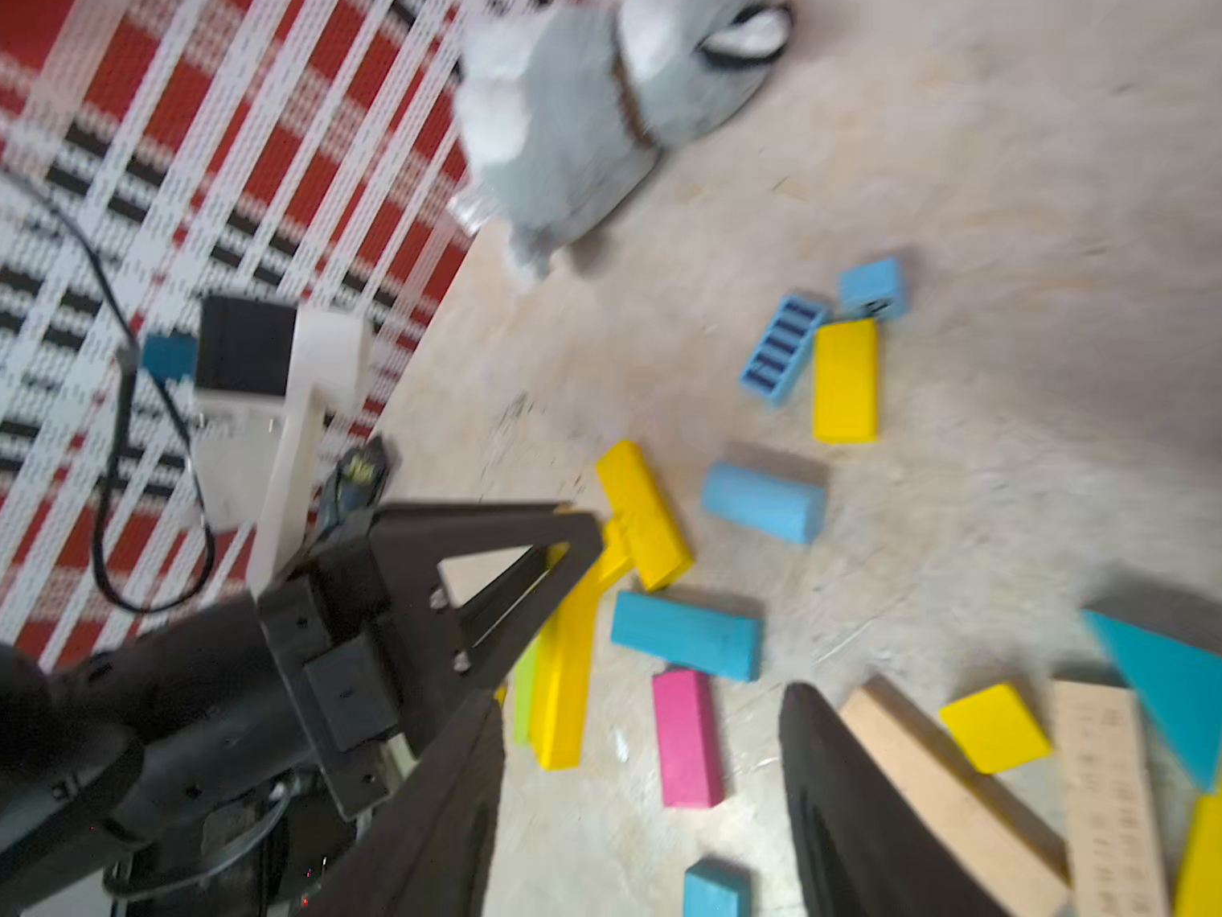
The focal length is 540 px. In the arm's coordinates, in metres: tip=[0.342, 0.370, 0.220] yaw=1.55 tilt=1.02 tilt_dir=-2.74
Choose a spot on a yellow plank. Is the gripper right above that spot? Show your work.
Yellow plank: at (846, 342)
Where the gripper would land: (872, 711)
Offset right in the picture ≈ 0.018 m, ignoring height (the point only appears left of the landing spot because of the viewpoint)
Offset up in the picture ≈ 0.167 m
Picture right, in the arm's axes = (cos(yaw), sin(yaw)) = (cos(1.55), sin(1.55)) = (0.021, 1.000)
Picture up, in the arm's axes = (-sin(yaw), cos(yaw)) = (-1.000, 0.021)
Move = offset right * picture right + offset up * picture up = 0.018 * (0.021, 1.000) + 0.167 * (-1.000, 0.021) = (-0.167, 0.022) m
Target = tip + move = (0.342, 0.370) + (-0.167, 0.022) = (0.175, 0.392) m
Length of the move = sqrt((-0.167)^2 + 0.022^2) = 0.168 m
Lined up (within 0.02 m)? 0.168 >= 0.02, so no
